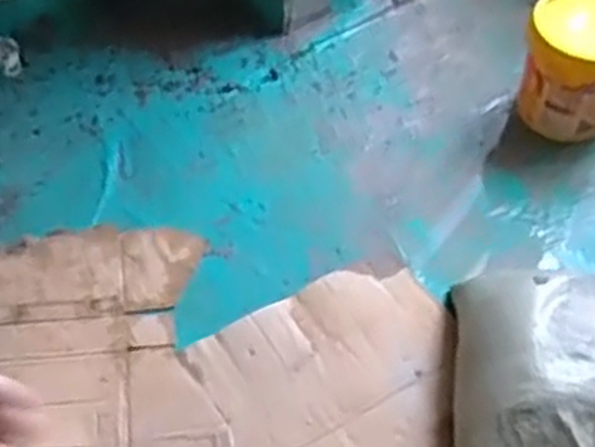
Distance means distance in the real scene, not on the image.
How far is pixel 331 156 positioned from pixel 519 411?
0.696m

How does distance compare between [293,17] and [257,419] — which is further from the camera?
[293,17]

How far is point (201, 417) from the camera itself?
1.501m

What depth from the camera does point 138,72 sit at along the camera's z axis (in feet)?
6.583

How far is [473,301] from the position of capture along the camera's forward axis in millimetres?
1647

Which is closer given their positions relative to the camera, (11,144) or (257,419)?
(257,419)

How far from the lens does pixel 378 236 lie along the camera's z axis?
5.816 feet

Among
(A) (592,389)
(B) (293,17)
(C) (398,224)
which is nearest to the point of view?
(A) (592,389)

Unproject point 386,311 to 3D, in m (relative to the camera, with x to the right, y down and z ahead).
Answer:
(0.162, 0.162, 1.656)

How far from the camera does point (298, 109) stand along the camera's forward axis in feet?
6.376

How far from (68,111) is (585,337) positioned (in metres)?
1.147

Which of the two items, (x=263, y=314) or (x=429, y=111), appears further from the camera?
(x=429, y=111)

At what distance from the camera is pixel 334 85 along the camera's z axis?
78.49 inches

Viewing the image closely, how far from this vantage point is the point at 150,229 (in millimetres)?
1771

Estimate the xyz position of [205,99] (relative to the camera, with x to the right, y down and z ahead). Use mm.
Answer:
(-200, -268, 1960)

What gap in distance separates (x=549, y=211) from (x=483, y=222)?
0.139m

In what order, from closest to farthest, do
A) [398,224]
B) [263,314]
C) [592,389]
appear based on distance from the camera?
[592,389] → [263,314] → [398,224]

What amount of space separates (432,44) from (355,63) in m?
0.183

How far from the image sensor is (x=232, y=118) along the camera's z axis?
1934 mm

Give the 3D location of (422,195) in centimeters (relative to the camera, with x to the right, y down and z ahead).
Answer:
(25.4, -5.7, 186.7)

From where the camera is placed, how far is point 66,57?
2.042 meters

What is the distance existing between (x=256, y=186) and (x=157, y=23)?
0.501 meters

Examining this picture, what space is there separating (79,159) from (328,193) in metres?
0.524
